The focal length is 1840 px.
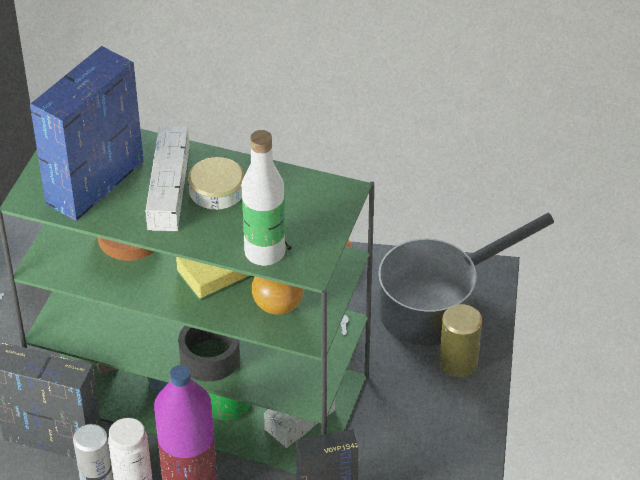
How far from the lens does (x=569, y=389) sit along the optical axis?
13.762 ft

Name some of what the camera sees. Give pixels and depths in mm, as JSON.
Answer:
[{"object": "box", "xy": [88, 132], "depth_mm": 2666}, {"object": "can", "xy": [216, 183], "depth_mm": 2753}]

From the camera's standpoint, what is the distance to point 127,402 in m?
3.103

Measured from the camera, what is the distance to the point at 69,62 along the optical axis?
4960 millimetres

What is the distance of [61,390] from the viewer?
114.17 inches

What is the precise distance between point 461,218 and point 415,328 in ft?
4.681

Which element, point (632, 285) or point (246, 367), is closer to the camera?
point (246, 367)

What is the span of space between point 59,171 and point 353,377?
2.340 ft

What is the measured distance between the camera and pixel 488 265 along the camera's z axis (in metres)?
3.323

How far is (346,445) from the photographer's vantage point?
9.340 feet

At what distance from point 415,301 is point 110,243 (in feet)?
2.055

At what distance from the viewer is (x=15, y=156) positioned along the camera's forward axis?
4492 millimetres

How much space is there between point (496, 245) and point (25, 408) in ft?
2.835

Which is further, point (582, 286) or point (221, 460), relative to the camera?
point (582, 286)

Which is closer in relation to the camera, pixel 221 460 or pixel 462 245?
pixel 221 460

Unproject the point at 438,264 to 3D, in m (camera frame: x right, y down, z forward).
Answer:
(0.211, 0.044, 3.276)

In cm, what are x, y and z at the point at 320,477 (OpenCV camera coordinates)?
(0.1, 37.3, 287.9)

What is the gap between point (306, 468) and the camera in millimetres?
2853
